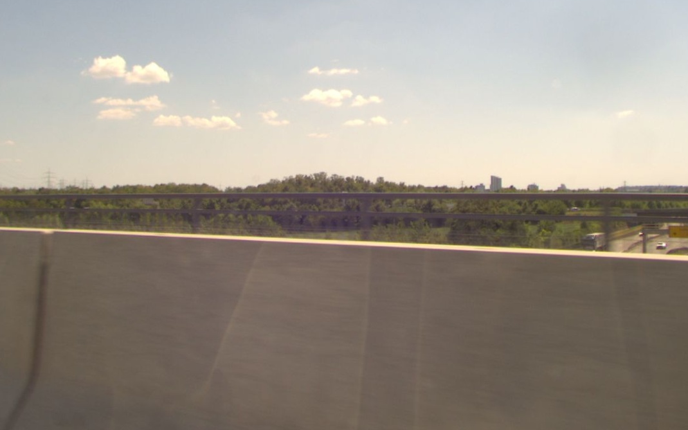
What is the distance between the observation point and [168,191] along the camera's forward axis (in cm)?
715

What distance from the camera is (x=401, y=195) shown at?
5.80 meters

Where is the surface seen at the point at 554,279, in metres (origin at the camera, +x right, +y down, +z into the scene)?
(1.68, 0.49, 5.16)

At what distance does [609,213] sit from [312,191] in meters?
2.68

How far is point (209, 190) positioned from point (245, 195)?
505 mm

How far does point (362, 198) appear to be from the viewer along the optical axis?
5.92m

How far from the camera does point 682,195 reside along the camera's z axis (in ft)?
15.5

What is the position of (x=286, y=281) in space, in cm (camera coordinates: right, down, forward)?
(-562, 615, 6135)

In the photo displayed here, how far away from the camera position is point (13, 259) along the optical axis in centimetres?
381

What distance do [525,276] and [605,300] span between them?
211 feet

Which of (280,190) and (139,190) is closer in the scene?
(280,190)

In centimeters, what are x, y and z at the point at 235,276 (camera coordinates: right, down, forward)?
(-966, 517, 5610)

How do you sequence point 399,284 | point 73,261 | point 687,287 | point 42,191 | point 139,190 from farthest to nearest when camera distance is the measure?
point 399,284
point 42,191
point 139,190
point 687,287
point 73,261

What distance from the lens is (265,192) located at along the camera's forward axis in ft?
21.3

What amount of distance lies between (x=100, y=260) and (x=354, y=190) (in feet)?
9.90

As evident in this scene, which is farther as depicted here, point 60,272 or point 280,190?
point 280,190

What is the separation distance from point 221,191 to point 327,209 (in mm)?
1301

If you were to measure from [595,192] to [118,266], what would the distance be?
358 cm

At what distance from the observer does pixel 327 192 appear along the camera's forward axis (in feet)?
20.1

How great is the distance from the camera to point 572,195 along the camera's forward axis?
5.09 m

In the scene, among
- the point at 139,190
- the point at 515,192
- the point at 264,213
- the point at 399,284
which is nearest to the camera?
the point at 515,192

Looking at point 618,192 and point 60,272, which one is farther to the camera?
point 618,192

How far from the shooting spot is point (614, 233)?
16.2 feet
